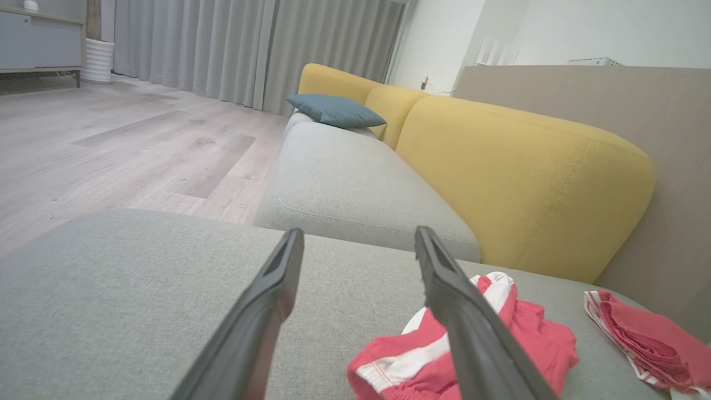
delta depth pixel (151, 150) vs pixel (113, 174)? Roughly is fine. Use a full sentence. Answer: Along the optical axis, pixel (151, 150) is offset behind pixel (113, 174) by 0.3 metres.
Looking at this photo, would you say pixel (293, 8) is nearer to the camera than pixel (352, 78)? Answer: no
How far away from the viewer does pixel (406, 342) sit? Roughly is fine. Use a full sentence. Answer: Relative to the camera, pixel (406, 342) sits at a depth of 0.2 metres.
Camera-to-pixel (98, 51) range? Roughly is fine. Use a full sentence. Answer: The camera is separated from pixel (98, 51) by 2.4 metres.
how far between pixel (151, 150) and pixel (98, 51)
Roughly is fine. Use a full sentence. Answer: Pixel (151, 150) and pixel (98, 51) are 1.8 metres apart.
